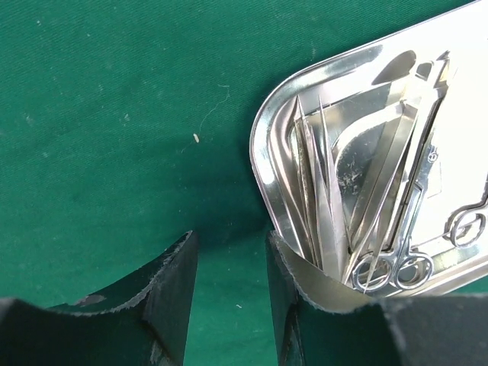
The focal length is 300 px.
gap between jaw tips and the cloth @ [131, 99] in centimetres? 7.7
Need to know: does aligning with the scissors @ [395, 259] require a leftward move of the jaws? (yes/no) No.
From the camera, how far is the scissors @ [395, 259] in centimetres? 18.0
